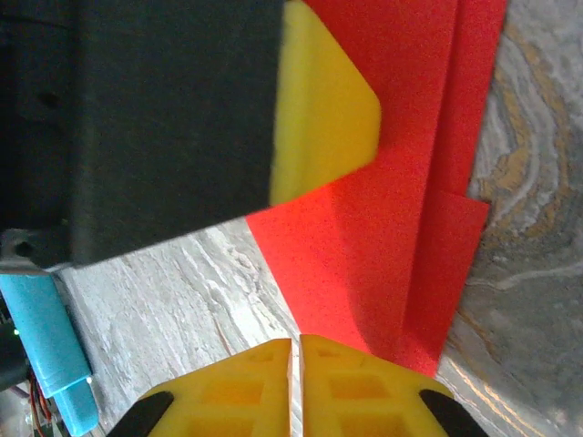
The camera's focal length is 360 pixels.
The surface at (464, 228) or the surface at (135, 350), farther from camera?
the surface at (135, 350)
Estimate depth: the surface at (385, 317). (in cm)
approximately 10.4 centimeters
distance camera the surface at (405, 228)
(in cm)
approximately 9.6 centimeters
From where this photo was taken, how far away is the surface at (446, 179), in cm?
approximately 8.8 centimeters
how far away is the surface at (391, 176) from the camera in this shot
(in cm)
approximately 9.6 centimeters
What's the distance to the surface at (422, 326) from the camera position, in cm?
approximately 9.7 centimeters
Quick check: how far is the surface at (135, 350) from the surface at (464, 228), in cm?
approximately 21.2 centimeters
